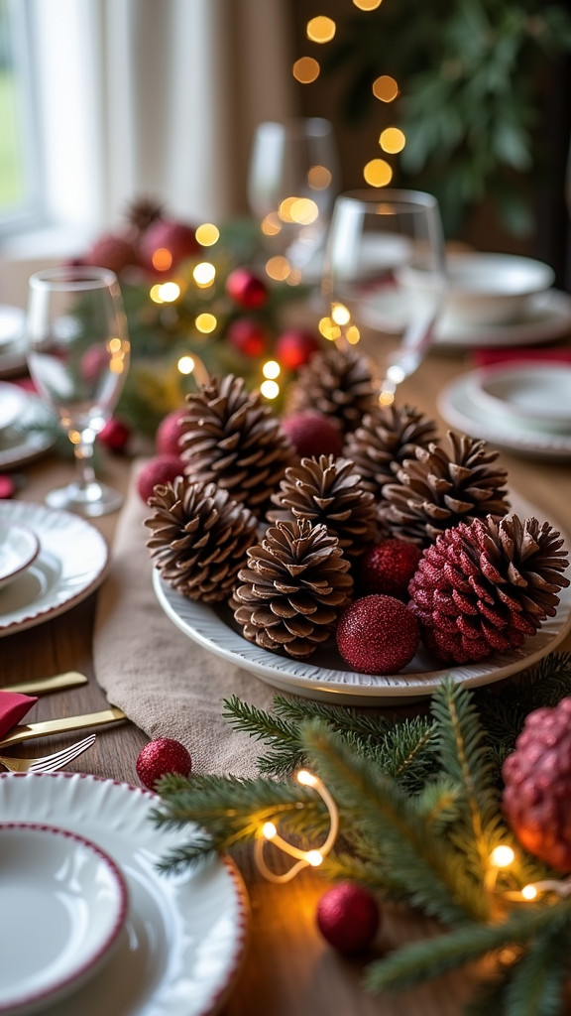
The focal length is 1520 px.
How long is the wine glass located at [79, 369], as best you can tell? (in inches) 7.8 in or so.
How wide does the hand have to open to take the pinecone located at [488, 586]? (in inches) Roughly 3.1 in.
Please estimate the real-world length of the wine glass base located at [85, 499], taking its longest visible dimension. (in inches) Somewhere around 2.6 in.
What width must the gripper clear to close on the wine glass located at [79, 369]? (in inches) Maybe 3.1 in.
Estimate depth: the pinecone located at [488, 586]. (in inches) The pinecone located at [488, 586] sits about 35.5 in away.
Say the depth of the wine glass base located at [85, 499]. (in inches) It's 49.6 in away.
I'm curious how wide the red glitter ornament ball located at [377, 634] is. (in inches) About 1.9 in.
